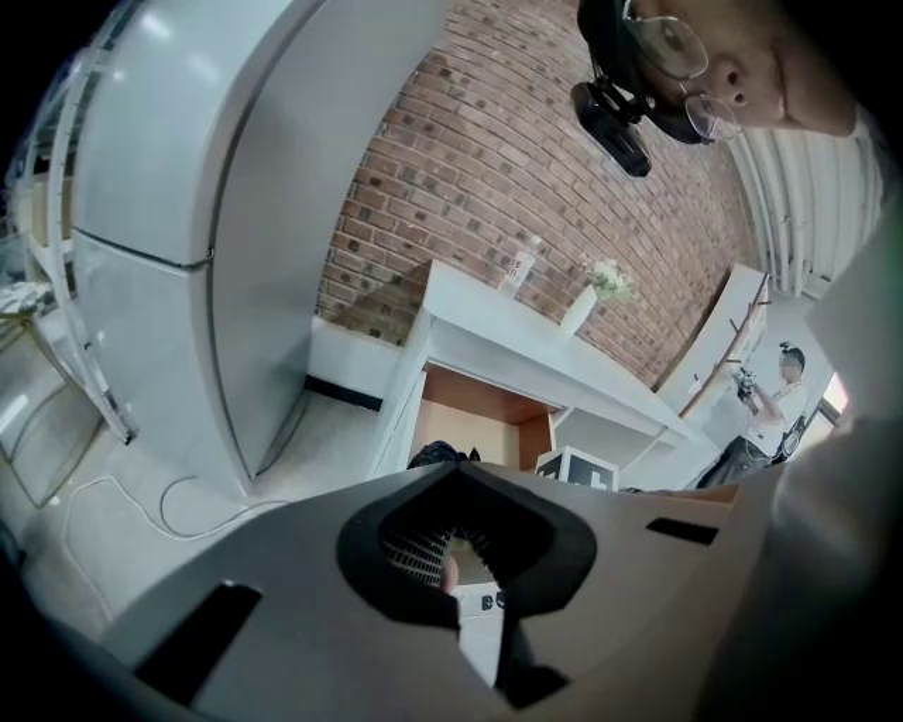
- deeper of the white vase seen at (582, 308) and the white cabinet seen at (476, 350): white vase
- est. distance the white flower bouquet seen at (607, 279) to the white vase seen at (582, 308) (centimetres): 13.6
